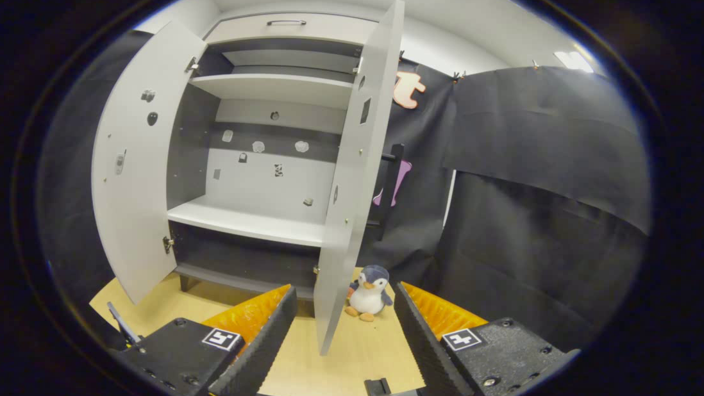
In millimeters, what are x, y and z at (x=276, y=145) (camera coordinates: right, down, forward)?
(-263, -212, 669)

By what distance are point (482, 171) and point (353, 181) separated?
842 millimetres

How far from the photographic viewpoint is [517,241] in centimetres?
63.7

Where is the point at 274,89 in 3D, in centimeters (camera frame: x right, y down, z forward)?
(-22.3, -36.6, 49.2)

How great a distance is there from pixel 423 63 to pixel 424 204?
101.2 centimetres

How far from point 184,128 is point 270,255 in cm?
59.7

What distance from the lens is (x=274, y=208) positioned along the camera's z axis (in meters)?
0.713

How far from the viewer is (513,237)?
0.658m

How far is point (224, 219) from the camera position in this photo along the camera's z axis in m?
0.515

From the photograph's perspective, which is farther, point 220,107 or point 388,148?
point 388,148

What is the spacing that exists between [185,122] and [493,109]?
1.289 m

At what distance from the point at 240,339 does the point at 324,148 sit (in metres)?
0.700

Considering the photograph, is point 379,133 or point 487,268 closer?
point 379,133

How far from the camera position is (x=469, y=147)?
2.997 ft

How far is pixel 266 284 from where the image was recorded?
538mm

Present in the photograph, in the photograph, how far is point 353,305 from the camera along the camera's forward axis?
2.117 ft

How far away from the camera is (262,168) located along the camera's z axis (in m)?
0.676

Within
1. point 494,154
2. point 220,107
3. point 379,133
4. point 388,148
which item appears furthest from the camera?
point 388,148

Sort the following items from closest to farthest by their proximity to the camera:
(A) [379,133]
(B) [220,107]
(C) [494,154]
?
(A) [379,133] < (B) [220,107] < (C) [494,154]

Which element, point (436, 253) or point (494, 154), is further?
point (436, 253)

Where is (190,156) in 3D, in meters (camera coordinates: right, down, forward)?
(-0.522, -0.164, 0.500)

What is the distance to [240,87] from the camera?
1.497ft

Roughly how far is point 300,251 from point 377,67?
745 mm
